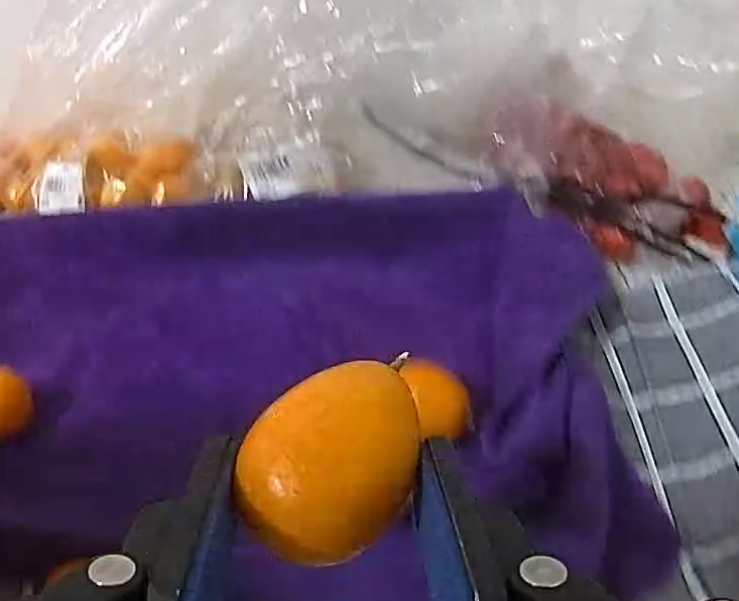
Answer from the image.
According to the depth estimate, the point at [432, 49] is 29.1 centimetres from the camera.
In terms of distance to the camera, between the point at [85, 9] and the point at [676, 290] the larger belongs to the point at [85, 9].
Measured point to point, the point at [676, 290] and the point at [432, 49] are 17.4 centimetres apart.
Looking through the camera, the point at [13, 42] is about 41.8 centimetres away.
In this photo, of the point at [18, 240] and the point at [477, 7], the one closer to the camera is the point at [477, 7].
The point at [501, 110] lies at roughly 30.8 centimetres from the camera.
